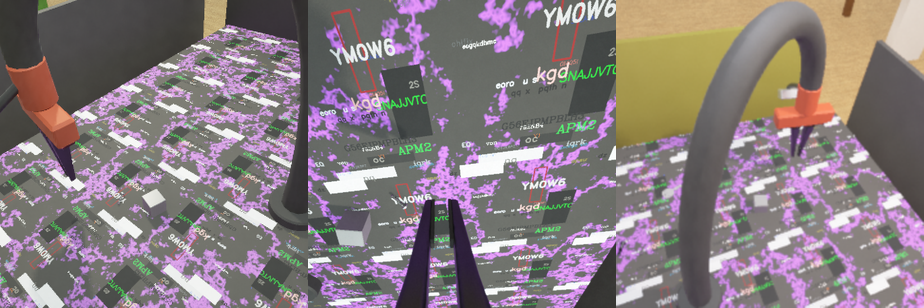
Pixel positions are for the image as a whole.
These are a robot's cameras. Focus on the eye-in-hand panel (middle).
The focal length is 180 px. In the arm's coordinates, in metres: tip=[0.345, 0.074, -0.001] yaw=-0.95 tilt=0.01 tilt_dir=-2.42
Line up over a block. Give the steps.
Block: pixel (354, 228)
Going straight down, the gripper lands at: (440, 158)
Gap right in the image ≈ -0.110 m
Gap up in the image ≈ -0.083 m
Image right, in the arm's axes = (cos(yaw), sin(yaw)) = (cos(-0.95), sin(-0.95)) = (0.582, -0.813)
Image up, in the arm's axes = (-sin(yaw), cos(yaw)) = (0.813, 0.582)
Move = gap right * image right + gap up * image up = -0.110 * (0.582, -0.813) + (-0.083) * (0.813, 0.582) = (-0.131, 0.041) m
Goal = tip + move = (0.345, 0.074) + (-0.131, 0.041) = (0.214, 0.115) m
Length of the move = sqrt((-0.131)^2 + 0.041^2) = 0.137 m
Lined up before the move (within 0.02 m)? 0.137 >= 0.02, so no
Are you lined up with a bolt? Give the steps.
Bolt: pixel (399, 201)
Going straight down, the gripper lands at: (440, 158)
Gap right in the image ≈ -0.054 m
Gap up in the image ≈ -0.062 m
Image right, in the arm's axes = (cos(yaw), sin(yaw)) = (cos(-0.95), sin(-0.95)) = (0.582, -0.813)
Image up, in the arm's axes = (-sin(yaw), cos(yaw)) = (0.813, 0.582)
Move = gap right * image right + gap up * image up = -0.054 * (0.582, -0.813) + (-0.062) * (0.813, 0.582) = (-0.082, 0.008) m
Goal = tip + move = (0.345, 0.074) + (-0.082, 0.008) = (0.263, 0.082) m
Length of the move = sqrt((-0.082)^2 + 0.008^2) = 0.082 m
Lined up (within 0.02 m)? 0.082 >= 0.02, so no
